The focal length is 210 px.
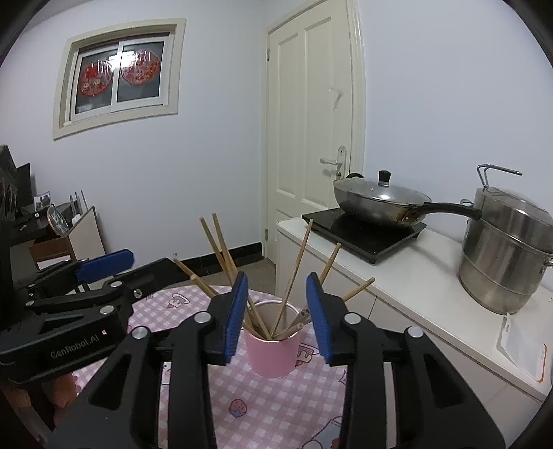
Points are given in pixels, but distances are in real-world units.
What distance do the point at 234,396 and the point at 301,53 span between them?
5.211 ft

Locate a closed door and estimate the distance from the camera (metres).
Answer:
[311,138], 1.173 metres

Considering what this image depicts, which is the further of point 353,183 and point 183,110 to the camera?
point 183,110

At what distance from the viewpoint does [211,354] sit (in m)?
0.064

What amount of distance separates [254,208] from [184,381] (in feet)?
5.984

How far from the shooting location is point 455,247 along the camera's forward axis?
20.84 inches

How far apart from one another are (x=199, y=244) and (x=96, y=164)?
1.087 metres

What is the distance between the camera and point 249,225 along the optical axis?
1.884 metres

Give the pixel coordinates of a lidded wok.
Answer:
(380,200)

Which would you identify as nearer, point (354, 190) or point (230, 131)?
point (354, 190)

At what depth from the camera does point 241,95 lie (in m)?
1.442

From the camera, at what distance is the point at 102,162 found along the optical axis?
1.102 meters

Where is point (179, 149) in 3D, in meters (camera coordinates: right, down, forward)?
(-0.699, -0.553, 1.378)

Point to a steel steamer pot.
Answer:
(504, 256)

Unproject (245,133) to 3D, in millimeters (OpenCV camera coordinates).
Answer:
(-241, -733, 1580)

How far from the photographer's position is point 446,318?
0.275 metres

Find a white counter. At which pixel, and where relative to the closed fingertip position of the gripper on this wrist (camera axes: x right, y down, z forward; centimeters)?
(407, 287), offset (27.9, 9.6, 25.0)

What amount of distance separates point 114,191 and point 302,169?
4.422 feet

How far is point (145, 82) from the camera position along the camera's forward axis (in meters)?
1.112

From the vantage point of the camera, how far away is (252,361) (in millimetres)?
277

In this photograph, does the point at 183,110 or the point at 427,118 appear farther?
the point at 183,110
